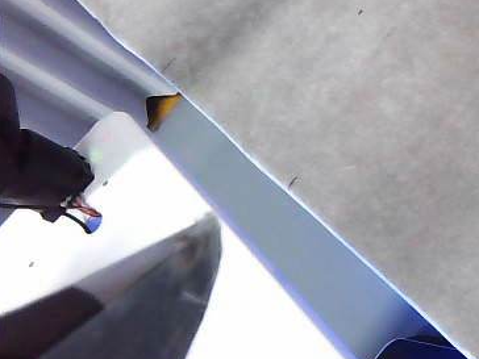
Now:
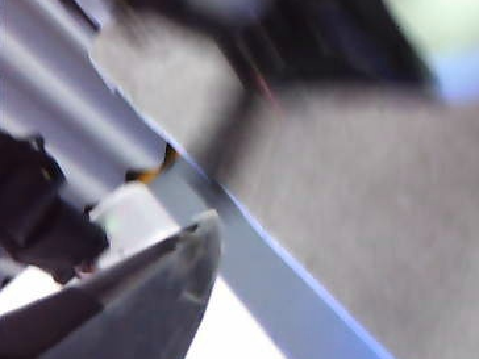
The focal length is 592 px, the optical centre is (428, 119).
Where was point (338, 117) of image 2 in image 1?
[315, 22]
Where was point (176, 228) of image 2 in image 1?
[159, 154]
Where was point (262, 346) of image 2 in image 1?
[249, 270]
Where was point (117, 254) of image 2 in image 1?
[102, 189]
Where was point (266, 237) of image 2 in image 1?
[248, 157]
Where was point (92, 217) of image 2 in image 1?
[77, 149]
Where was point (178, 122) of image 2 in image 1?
[152, 43]
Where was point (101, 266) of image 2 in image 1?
[89, 198]
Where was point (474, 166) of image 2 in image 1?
[463, 63]
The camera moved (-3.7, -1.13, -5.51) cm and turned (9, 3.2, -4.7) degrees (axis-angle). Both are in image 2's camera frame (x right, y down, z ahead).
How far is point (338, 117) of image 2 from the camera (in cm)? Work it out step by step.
Same point in image 1: (315, 22)
Lens distortion: small
Corrected for the turn = (315, 22) rotated by (-9, -3.2, 4.7) degrees = (287, 105)
Shift in x = 287 - 338 = -51 px
Pixels from centre = 287 - 428 = -141 px
Depth = (focal length · move right - pixels from centre · move ahead) / shift = (592 · (-3.7) - (-141) · (-5.51)) / (-51) = (-2190.4 - 776.91) / (-51) = -2967.31 / (-51) = 58.2 cm
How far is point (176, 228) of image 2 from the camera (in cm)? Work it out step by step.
Same point in image 1: (159, 154)
Lens distortion: small
Corrected for the turn = (159, 154) rotated by (-9, -3.2, 4.7) degrees = (106, 226)
Shift in x = 106 - 176 = -70 px
Pixels from centre = 106 - 428 = -322 px
Depth = (focal length · move right - pixels from centre · move ahead) / shift = (592 · (-3.7) - (-322) · (-5.51)) / (-70) = (-2190.4 - 1774.22) / (-70) = -3964.62 / (-70) = 56.6 cm
